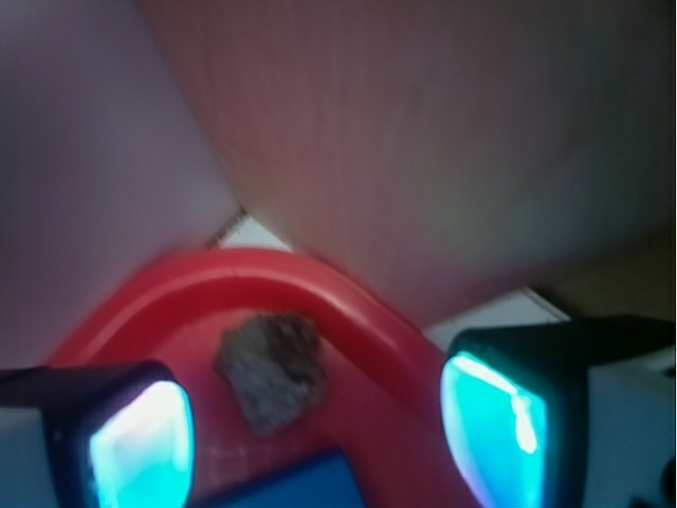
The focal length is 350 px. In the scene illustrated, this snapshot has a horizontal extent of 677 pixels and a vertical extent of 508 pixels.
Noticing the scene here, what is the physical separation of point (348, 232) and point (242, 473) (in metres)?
0.08

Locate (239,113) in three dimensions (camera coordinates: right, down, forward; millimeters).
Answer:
(-16, -28, 68)

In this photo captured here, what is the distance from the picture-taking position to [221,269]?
0.11 meters

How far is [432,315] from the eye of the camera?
82 millimetres

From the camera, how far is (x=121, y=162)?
0.265 ft

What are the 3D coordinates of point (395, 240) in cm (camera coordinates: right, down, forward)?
(1.4, -0.3, 6.5)

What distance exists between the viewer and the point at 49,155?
6.6 centimetres

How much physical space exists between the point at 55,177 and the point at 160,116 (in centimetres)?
2.7

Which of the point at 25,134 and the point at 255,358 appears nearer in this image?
the point at 25,134

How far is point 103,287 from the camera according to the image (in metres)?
0.10

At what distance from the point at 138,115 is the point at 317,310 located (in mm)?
70

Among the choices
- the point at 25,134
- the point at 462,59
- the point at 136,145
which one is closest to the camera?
the point at 462,59

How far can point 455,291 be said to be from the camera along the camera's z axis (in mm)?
64

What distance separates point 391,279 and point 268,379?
0.124 feet

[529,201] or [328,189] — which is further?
[328,189]

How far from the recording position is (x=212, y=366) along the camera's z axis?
11.3cm

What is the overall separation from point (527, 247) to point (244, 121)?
0.06m

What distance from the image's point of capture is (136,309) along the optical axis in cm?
10.5

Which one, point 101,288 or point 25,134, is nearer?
point 25,134

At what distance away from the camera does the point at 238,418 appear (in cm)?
10.8

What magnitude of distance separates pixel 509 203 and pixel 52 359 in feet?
0.41

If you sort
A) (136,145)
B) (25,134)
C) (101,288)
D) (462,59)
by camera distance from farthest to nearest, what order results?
1. (101,288)
2. (136,145)
3. (25,134)
4. (462,59)

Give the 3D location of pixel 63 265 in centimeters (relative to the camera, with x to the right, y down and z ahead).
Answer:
(-6.6, 0.2, 8.6)
